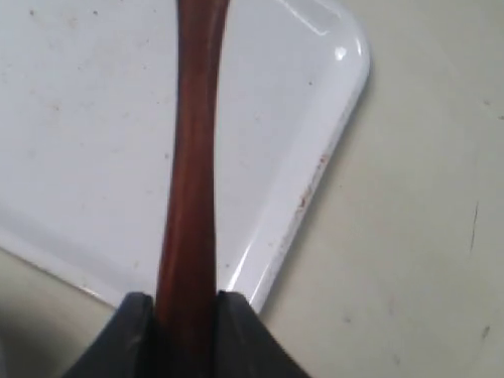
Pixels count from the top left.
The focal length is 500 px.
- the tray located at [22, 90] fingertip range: 15.5cm
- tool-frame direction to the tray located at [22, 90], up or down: up
